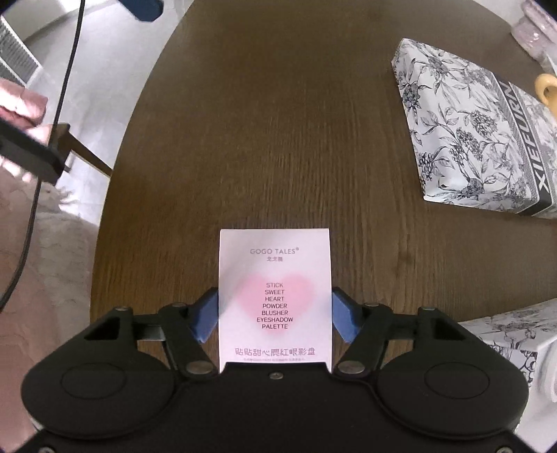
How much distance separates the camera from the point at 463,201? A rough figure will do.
7 in

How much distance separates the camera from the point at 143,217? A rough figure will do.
7 in

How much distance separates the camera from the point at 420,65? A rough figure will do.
7 in

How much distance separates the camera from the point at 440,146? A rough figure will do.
6 in

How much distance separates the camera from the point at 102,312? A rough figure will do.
6 in

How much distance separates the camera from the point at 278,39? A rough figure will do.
8 in

